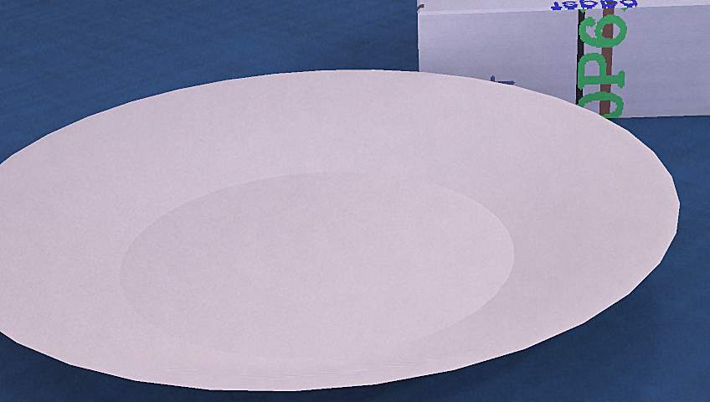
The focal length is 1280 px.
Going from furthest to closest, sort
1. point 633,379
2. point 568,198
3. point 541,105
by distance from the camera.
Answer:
point 541,105
point 568,198
point 633,379

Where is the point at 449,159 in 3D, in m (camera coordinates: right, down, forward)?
(0.024, -0.011, 0.332)

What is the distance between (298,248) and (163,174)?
0.166ft

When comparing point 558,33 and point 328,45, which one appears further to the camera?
point 328,45

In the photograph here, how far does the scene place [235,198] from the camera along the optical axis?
1.069ft

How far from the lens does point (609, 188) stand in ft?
0.964

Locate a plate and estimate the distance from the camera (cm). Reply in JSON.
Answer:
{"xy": [323, 229], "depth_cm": 30.7}

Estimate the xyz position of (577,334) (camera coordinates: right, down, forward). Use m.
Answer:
(0.046, 0.028, 0.266)

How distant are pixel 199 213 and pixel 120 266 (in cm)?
3.1

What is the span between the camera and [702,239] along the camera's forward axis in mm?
302

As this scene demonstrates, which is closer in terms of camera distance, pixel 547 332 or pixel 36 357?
pixel 547 332

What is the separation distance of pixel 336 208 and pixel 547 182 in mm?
53

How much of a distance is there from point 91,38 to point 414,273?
0.224 meters

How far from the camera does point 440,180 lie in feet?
1.075

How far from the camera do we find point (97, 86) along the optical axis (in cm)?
41.9

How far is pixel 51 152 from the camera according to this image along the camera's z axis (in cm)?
32.1

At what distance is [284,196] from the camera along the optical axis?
325 mm

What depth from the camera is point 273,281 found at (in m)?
0.285
